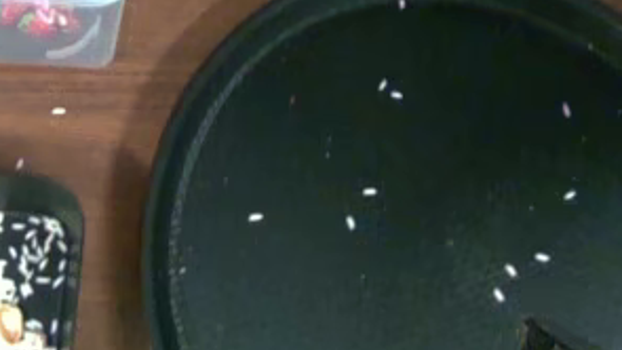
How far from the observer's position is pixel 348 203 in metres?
0.381

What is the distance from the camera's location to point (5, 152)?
13.33 inches

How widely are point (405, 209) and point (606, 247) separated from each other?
115mm

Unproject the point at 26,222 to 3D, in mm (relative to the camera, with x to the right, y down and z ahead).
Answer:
(-143, 25, 329)

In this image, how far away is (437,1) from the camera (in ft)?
1.421

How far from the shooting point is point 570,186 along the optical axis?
422mm

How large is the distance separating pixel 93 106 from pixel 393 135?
16.8 centimetres

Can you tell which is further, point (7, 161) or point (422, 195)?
point (422, 195)

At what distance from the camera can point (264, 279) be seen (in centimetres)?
35.7

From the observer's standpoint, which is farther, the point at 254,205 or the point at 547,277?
the point at 547,277

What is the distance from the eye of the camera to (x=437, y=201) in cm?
39.6

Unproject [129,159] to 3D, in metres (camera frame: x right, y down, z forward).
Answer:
(-0.097, -0.008, 0.357)

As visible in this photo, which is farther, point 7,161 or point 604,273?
point 604,273

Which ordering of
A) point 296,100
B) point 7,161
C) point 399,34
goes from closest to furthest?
point 7,161
point 296,100
point 399,34

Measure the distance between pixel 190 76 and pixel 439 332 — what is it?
18.9 cm

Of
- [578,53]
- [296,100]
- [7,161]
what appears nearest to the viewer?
[7,161]

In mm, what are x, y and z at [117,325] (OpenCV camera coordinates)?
(-95, 74, 332)

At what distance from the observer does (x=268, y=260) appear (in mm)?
361

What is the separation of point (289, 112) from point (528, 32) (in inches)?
6.46

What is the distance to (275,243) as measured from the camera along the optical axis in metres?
0.364

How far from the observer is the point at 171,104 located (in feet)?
1.223

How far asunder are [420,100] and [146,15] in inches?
6.54

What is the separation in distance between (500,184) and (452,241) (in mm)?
46
